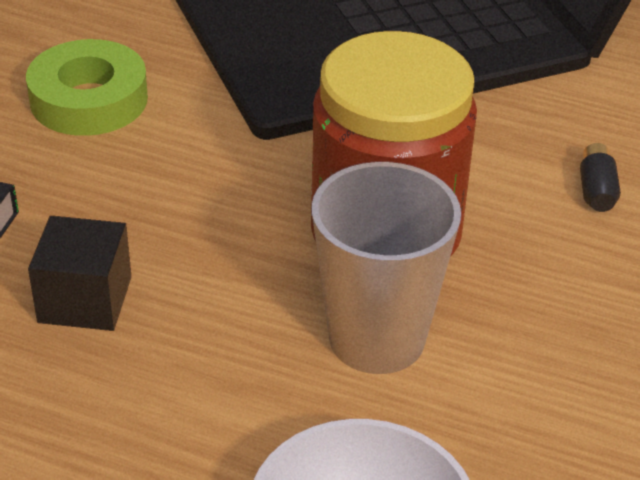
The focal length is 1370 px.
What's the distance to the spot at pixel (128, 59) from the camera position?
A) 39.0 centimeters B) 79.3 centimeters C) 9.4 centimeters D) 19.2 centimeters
B)

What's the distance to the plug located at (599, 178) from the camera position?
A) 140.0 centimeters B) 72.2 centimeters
B)

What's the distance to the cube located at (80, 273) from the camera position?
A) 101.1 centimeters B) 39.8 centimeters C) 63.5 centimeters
C)

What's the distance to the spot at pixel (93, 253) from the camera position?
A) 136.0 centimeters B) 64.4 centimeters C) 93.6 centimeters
B)

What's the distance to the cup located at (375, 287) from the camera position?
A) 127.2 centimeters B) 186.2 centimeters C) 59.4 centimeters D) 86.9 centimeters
C)

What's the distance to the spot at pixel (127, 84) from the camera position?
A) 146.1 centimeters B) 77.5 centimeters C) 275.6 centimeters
B)

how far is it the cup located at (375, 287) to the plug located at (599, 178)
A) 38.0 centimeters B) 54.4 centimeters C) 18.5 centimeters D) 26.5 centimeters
C)

